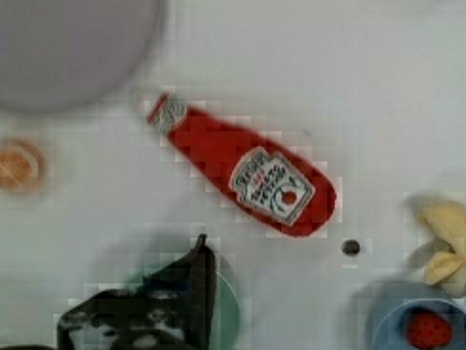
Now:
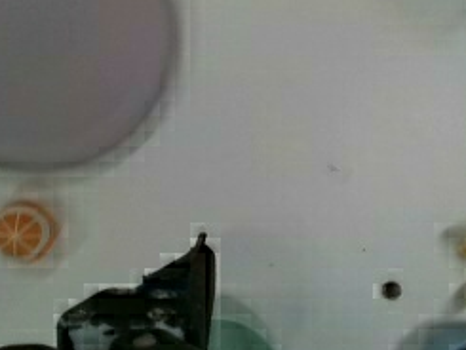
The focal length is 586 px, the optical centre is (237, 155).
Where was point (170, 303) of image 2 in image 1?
on the gripper
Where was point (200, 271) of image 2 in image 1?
on the gripper
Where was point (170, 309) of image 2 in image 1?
on the gripper
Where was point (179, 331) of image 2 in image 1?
on the gripper
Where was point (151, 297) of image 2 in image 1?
on the gripper
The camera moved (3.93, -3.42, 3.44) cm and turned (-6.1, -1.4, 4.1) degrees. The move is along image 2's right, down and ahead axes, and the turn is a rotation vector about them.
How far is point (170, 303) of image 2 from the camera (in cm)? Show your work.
Same point in image 1: it moves with the camera, so can't triangulate
Estimated depth ≈ 12.0 cm
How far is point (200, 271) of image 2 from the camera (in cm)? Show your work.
Same point in image 1: it moves with the camera, so can't triangulate
Estimated depth ≈ 13.6 cm
